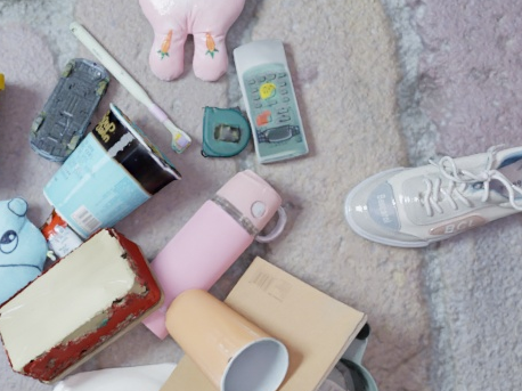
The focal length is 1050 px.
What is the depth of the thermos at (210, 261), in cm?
111.9
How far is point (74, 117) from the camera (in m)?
1.13
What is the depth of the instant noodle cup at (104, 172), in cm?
111.2
